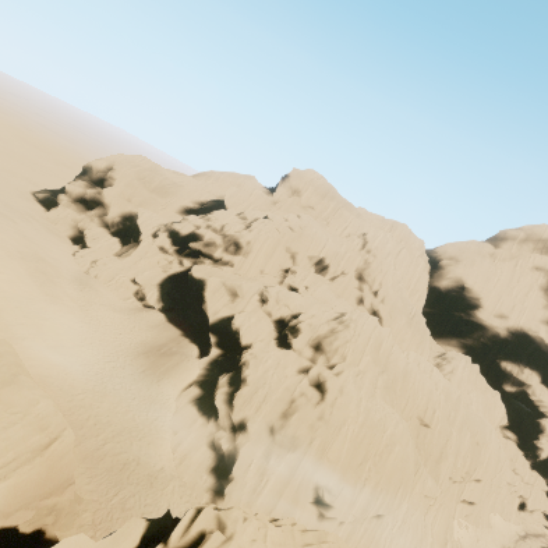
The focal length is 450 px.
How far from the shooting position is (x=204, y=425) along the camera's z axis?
114 feet

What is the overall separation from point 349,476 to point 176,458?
1200cm

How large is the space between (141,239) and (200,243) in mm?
9220

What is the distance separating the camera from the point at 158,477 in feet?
95.7

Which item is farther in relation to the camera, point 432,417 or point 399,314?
point 399,314

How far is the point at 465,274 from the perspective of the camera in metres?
76.2

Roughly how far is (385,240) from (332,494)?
131ft

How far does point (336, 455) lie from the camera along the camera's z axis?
3240cm

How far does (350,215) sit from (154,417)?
4636 cm

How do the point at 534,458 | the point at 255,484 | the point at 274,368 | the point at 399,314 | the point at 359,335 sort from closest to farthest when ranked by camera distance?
the point at 255,484
the point at 274,368
the point at 359,335
the point at 399,314
the point at 534,458

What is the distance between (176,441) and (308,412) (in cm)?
989

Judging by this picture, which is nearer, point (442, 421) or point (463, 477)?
point (442, 421)

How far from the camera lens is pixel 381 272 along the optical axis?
62.0 metres

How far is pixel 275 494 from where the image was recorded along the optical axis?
30.1 m

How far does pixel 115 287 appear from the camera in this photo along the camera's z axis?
176 feet

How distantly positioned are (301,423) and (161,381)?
12547 millimetres

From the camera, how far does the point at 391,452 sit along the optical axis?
3374 cm

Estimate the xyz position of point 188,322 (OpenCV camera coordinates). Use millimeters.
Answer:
(-9930, 5500, 51498)

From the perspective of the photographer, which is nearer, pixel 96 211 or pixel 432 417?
pixel 432 417

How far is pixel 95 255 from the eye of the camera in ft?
194

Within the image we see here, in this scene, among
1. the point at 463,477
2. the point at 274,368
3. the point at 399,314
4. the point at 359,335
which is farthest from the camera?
the point at 399,314

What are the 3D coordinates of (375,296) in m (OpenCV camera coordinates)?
(13.49, 2.80, 61.25)

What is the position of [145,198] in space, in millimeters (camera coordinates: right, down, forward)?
(-20889, -12296, 70394)
